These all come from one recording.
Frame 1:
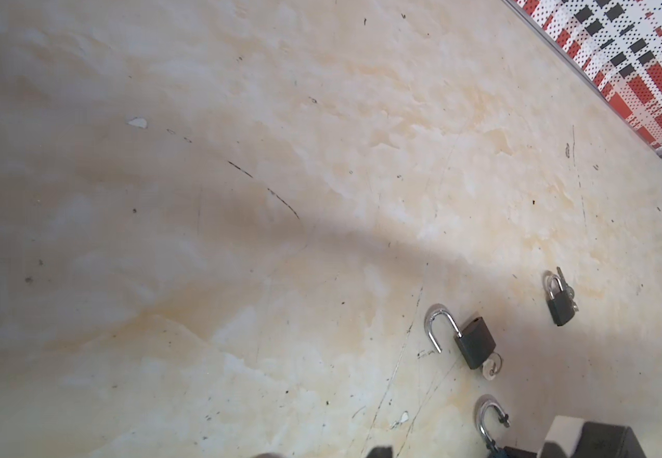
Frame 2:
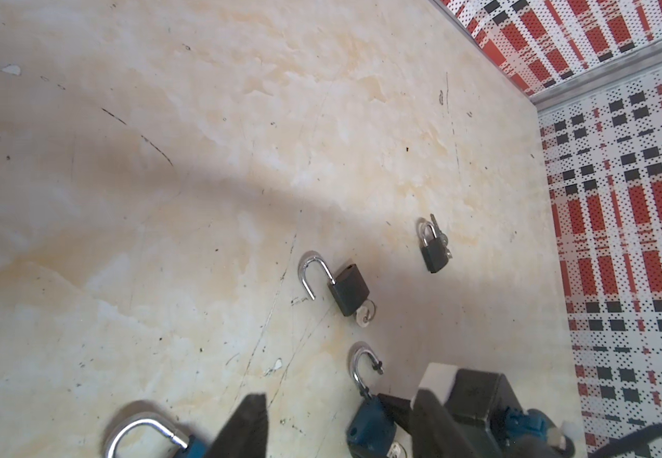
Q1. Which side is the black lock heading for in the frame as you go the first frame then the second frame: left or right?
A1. left

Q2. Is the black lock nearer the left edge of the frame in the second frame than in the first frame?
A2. yes

